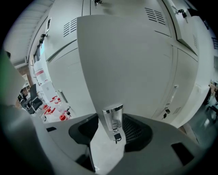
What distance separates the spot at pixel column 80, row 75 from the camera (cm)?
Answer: Roughly 17.5 centimeters.
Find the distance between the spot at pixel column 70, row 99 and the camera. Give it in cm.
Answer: Roughly 24.6 centimeters.
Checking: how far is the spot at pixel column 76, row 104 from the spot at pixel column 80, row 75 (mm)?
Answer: Roughly 188 millimeters.
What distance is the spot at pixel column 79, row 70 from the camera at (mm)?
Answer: Roughly 167 millimeters.
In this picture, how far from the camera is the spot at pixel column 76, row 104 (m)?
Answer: Roughly 0.259 meters.
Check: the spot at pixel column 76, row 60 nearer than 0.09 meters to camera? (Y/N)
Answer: N.
